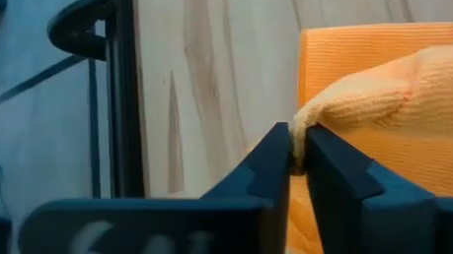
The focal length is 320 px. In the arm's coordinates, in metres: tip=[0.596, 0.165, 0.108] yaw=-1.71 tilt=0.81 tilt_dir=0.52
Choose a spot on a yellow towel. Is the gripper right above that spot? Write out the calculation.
Yellow towel: at (446, 95)
Spot straight below the gripper: (372, 148)
Offset right in the image ≈ 0.046 m
Offset up in the image ≈ 0.013 m
Image right, in the arm's axes = (cos(yaw), sin(yaw)) = (cos(-1.71), sin(-1.71)) = (-0.139, -0.990)
Image up, in the arm's axes = (-sin(yaw), cos(yaw)) = (0.990, -0.139)
Move = offset right · image right + offset up · image up = 0.046 · (-0.139, -0.990) + 0.013 · (0.990, -0.139) = (0.006, -0.047) m
Target = tip + move = (0.596, 0.165) + (0.006, -0.047) = (0.602, 0.118) m
Length of the move = √(0.006² + (-0.047)²) = 0.047 m
Lined up (within 0.02 m)? 0.047 ≥ 0.02, so no
